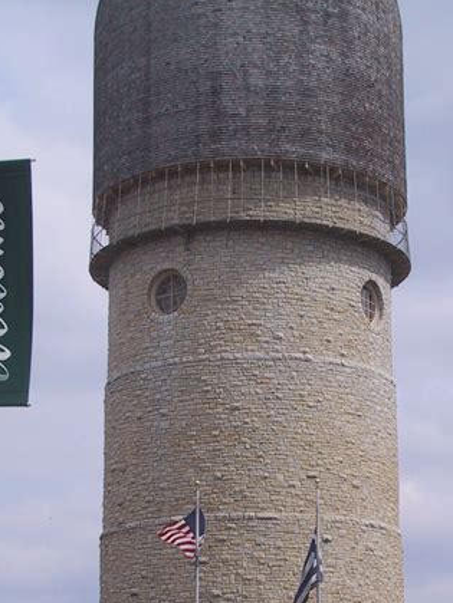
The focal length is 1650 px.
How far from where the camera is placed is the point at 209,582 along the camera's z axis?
37.1 metres

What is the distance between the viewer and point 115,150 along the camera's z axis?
1642 inches

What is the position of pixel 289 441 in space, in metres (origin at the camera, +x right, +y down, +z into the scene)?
(1.46, 3.24, 37.96)

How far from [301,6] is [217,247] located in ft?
21.3

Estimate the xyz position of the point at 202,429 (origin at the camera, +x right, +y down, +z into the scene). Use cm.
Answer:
(-57, 298, 3811)

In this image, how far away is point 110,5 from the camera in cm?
4330

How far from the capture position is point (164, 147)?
132 ft

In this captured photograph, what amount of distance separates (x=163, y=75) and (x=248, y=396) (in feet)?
27.9

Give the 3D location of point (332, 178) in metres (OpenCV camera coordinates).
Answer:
(2.59, -3.00, 40.19)

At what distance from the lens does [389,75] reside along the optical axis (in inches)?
1679

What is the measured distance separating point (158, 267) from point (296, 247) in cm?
343

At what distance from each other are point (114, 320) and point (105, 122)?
5.19 m

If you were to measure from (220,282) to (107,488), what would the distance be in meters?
5.89

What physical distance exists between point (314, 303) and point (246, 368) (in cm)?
239

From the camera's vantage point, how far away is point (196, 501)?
36.7 metres

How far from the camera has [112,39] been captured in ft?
140

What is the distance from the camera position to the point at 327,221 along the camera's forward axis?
39.6 meters

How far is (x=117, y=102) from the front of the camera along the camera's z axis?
41939mm
